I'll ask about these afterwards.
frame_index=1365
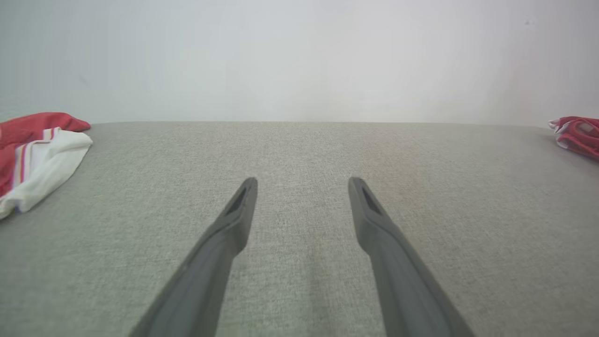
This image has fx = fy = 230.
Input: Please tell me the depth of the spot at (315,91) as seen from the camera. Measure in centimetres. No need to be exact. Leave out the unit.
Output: 51
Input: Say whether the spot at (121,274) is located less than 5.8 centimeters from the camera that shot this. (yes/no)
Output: no
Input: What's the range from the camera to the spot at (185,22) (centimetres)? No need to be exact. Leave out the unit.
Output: 40
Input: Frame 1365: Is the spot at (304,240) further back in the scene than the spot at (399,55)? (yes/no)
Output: no
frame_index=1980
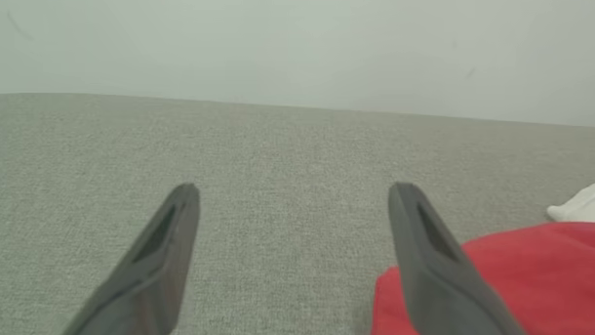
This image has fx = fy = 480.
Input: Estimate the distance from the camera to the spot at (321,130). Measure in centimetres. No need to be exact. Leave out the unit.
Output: 40
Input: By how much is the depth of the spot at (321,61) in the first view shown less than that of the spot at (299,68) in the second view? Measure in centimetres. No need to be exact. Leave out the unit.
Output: 14
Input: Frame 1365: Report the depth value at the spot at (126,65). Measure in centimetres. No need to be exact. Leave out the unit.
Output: 43
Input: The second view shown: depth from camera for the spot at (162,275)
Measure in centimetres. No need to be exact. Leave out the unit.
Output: 8
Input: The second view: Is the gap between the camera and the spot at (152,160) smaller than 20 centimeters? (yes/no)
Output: no
